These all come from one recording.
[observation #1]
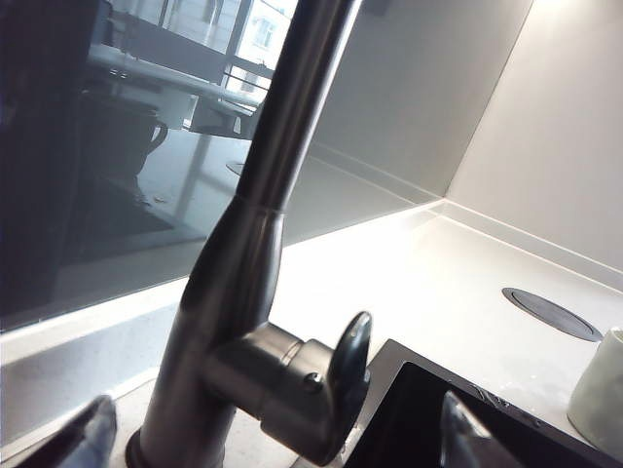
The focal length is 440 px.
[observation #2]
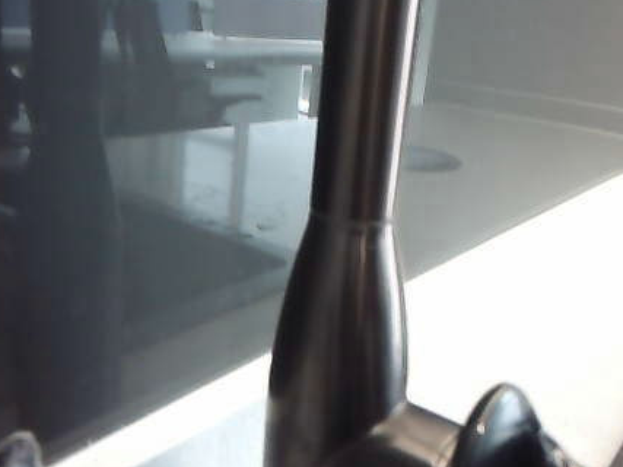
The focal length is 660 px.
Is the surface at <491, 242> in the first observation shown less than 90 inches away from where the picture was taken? yes
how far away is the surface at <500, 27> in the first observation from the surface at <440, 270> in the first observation 22.3 inches
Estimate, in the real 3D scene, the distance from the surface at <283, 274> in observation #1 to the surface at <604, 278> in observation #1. 39.0 inches
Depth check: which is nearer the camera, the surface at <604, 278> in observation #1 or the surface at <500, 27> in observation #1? the surface at <500, 27> in observation #1
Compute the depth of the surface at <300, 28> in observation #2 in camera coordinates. 10.9 inches
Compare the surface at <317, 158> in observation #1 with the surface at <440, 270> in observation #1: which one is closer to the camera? the surface at <317, 158> in observation #1
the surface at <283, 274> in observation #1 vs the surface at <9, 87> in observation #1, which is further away the surface at <283, 274> in observation #1
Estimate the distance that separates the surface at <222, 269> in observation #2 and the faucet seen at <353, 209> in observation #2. 4.6 inches
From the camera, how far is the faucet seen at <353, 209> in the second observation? 6.9 inches
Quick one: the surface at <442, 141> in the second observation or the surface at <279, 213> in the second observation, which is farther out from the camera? the surface at <442, 141> in the second observation
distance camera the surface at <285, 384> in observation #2 7.5 inches
